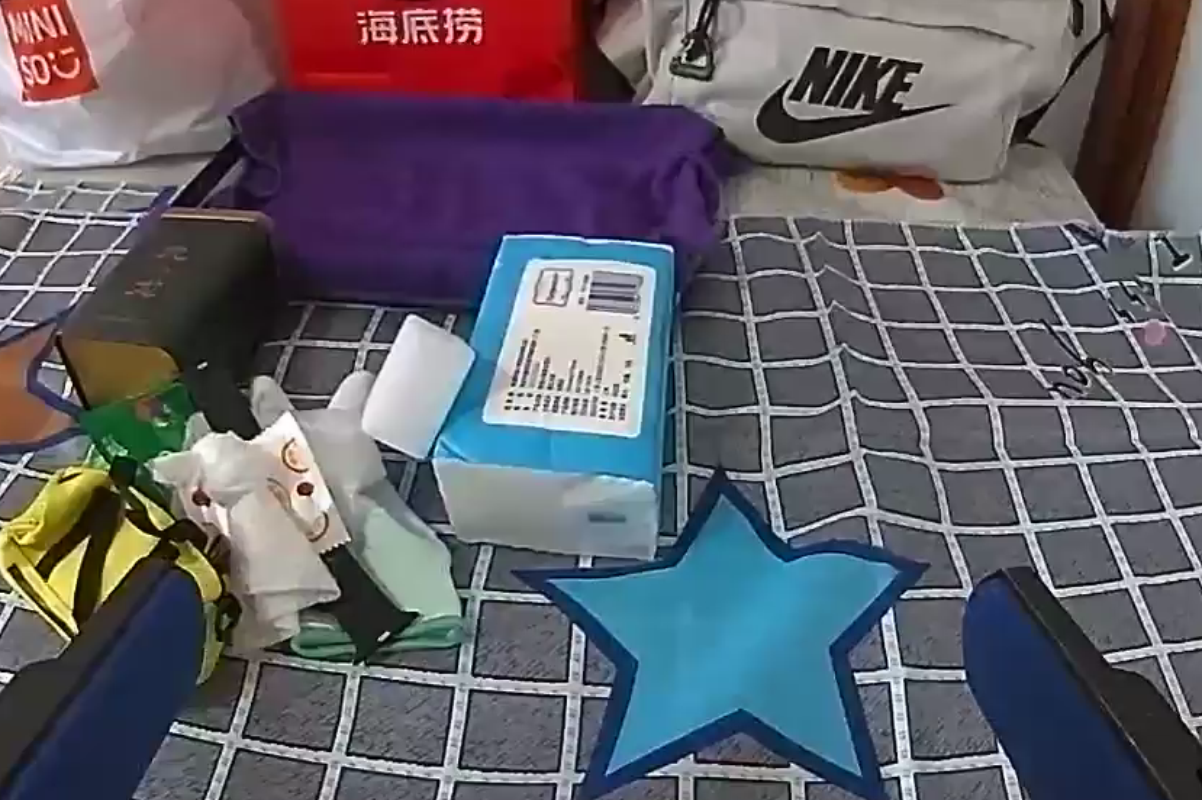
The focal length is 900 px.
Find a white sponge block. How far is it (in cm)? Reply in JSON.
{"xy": [421, 392], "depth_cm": 35.2}
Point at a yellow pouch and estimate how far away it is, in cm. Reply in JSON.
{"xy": [87, 544], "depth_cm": 31.3}
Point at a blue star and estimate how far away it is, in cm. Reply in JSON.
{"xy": [735, 631], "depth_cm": 33.6}
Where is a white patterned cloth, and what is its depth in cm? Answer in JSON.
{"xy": [276, 486], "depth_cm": 35.0}
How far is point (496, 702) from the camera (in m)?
0.316
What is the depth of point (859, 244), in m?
0.564
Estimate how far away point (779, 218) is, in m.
0.585
